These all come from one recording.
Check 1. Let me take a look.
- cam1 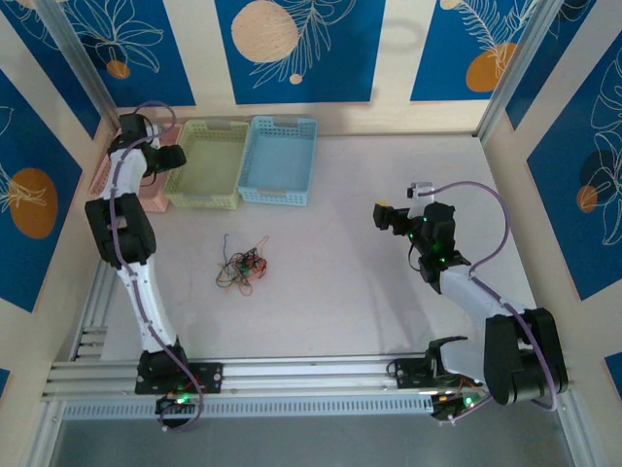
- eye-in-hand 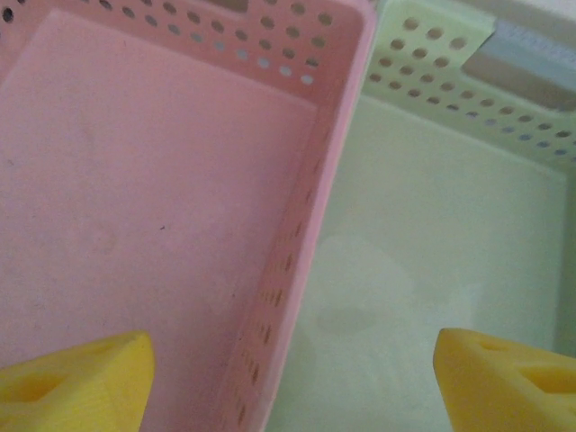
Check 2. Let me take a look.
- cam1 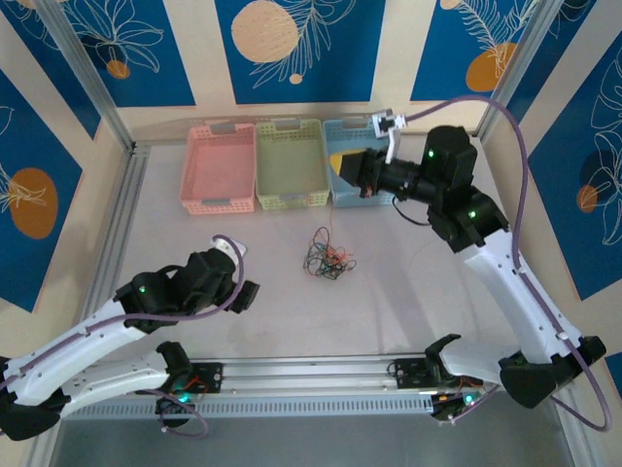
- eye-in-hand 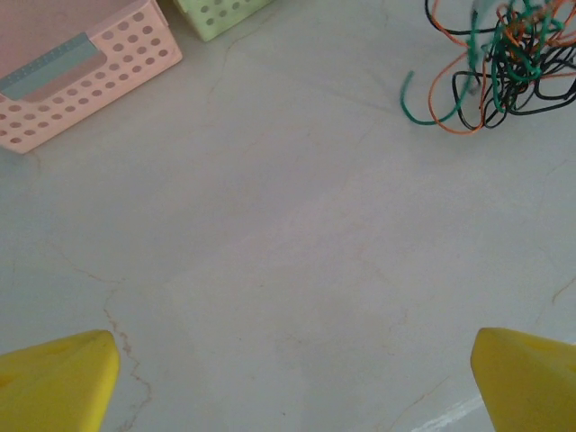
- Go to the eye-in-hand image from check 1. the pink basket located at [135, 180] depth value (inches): 8.5
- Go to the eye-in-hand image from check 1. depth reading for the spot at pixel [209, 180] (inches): 8.8
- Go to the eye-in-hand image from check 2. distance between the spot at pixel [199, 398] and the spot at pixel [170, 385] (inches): 1.0
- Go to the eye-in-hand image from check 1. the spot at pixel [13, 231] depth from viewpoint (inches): 8.0
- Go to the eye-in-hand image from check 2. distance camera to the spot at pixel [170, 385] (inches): 10.9
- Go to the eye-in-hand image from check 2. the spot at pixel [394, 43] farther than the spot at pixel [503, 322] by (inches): 2.9
